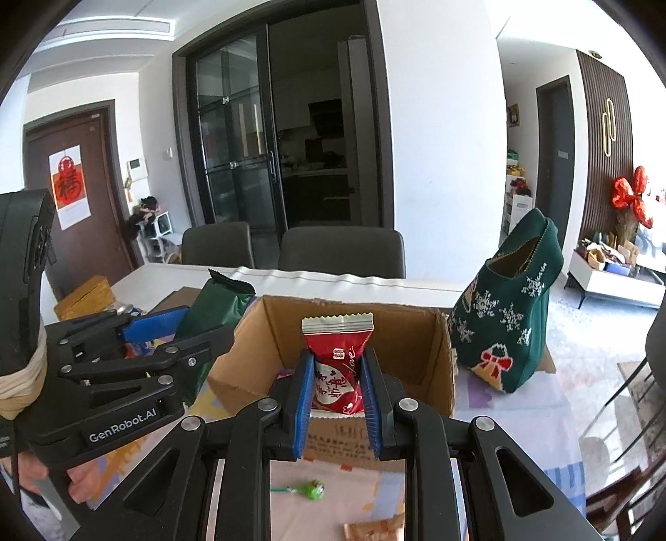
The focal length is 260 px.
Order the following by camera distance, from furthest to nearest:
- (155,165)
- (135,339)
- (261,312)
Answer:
(155,165), (261,312), (135,339)

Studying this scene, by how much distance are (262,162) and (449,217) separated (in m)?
1.21

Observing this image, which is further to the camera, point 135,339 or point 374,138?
point 374,138

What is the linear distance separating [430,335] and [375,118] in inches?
49.04

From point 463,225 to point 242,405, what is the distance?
1.33m

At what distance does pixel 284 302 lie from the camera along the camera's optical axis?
0.33 meters

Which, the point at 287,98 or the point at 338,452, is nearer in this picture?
the point at 338,452

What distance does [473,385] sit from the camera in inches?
13.41

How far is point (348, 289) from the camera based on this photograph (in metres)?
0.63

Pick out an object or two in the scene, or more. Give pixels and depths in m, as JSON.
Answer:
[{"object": "red snack packet", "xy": [337, 366], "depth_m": 0.110}, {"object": "green lollipop", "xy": [310, 490], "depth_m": 0.217}]

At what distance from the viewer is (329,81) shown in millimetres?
2481

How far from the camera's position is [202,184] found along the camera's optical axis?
5.539ft

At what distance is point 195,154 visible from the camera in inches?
61.44

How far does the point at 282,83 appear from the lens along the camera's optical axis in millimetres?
2627

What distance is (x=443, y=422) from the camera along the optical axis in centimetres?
7.1

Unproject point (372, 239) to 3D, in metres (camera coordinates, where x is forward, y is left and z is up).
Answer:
(0.689, -0.097, 0.130)

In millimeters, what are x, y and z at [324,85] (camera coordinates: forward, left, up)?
(2529, 157, 2568)

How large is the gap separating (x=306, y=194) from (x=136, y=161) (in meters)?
2.32
